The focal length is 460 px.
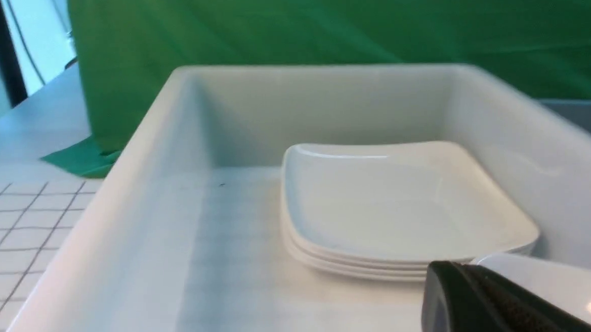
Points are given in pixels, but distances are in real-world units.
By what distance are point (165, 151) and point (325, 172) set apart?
8.27 inches

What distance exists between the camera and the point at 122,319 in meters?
0.260

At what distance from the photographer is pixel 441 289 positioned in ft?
0.322

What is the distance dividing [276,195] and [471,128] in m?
0.256

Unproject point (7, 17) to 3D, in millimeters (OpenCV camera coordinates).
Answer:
(-474, -245, 753)

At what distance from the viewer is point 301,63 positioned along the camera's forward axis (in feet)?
1.989

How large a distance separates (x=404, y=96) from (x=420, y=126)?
1.99 inches

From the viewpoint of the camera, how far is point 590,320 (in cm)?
30.6

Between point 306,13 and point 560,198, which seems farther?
point 306,13

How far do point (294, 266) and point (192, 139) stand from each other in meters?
0.175

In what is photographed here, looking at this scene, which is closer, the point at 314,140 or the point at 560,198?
the point at 560,198

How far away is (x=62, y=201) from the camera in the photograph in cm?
52.2

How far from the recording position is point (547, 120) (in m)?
0.432

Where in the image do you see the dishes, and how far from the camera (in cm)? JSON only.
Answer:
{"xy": [548, 286], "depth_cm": 32.8}

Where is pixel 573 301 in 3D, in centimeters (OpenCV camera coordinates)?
(19.3, 9.4, 31.9)

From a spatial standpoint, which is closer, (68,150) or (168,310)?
(168,310)

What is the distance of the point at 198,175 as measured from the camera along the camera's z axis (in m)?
0.509

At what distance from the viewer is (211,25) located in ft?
1.861
